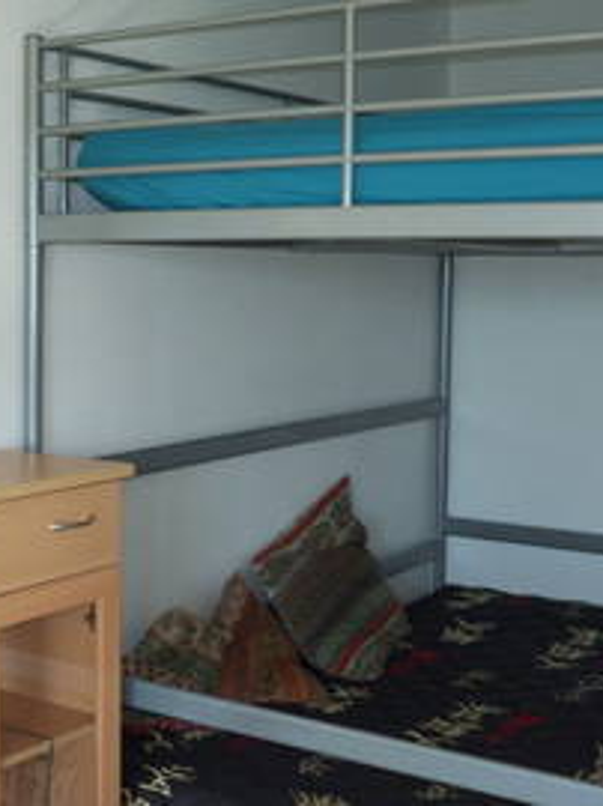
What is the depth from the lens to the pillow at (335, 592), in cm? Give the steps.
Edges: (280, 534), (382, 673)
Physical size parallel to the image plane ≈ 44.0 cm
Size in pixels = sqrt((382 - 280)^2 + (673 - 534)^2) = 172 px
Focal length ≈ 1300 px
Depth = focal length * physical size / size in pixels = 1300 * 44.0 / 172 = 332.6 cm
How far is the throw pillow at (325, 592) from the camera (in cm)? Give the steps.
Edges: (277, 535), (380, 676)
Physical size parallel to the image plane ≈ 44.4 cm
Size in pixels = sqrt((380 - 277)^2 + (676 - 535)^2) = 175 px
Depth = focal length * physical size / size in pixels = 1300 * 44.4 / 175 = 329.8 cm
